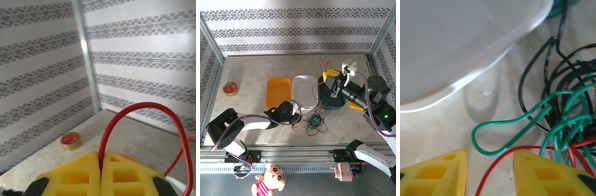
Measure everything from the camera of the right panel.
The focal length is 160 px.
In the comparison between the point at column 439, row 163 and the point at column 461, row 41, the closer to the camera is the point at column 439, row 163.
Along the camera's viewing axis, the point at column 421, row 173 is 0.066 metres out.
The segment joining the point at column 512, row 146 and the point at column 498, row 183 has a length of 0.030 metres.
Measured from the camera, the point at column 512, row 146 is 0.136 metres away.
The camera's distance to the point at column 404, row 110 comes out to 0.119 metres.
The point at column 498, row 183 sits 0.123 metres from the camera.
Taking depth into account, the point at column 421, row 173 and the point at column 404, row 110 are 0.070 metres apart.
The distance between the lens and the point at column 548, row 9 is 0.106 metres.
